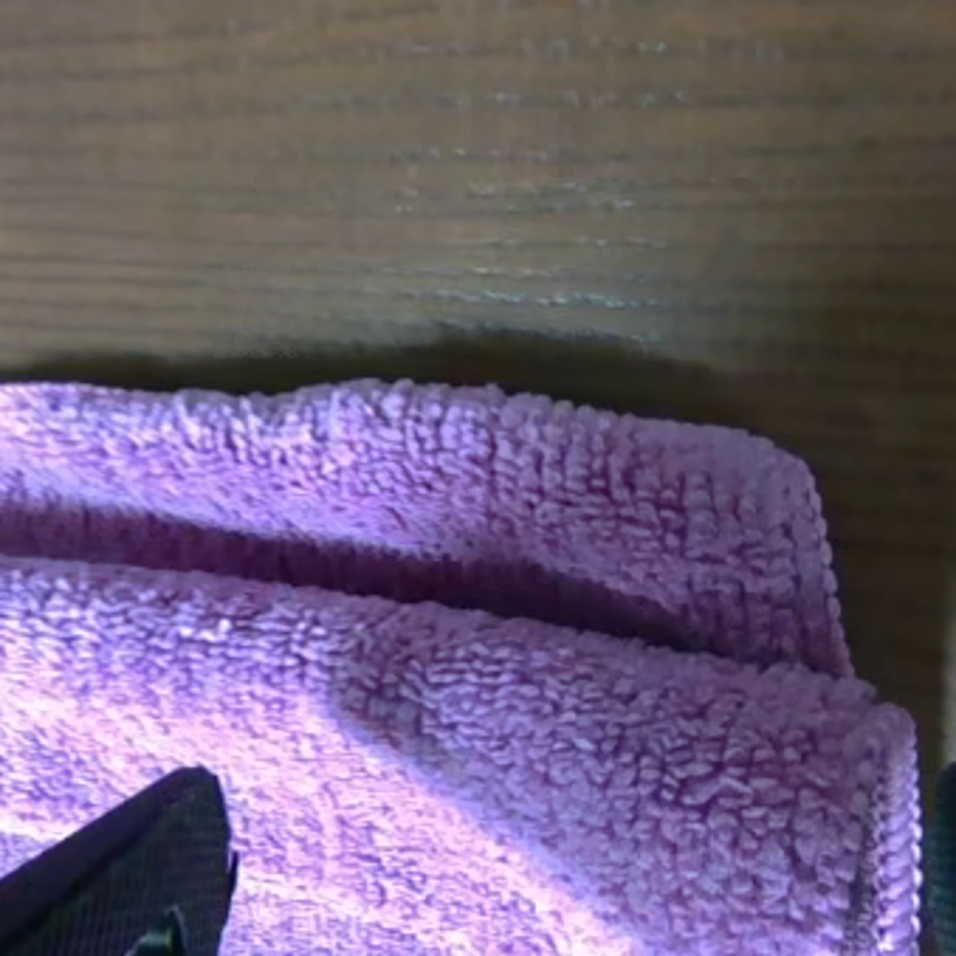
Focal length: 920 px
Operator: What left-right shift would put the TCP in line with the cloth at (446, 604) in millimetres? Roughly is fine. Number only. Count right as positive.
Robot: -16
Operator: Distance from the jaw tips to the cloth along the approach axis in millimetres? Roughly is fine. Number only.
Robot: 35
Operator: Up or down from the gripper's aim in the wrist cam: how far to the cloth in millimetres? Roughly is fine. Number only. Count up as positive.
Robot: 7
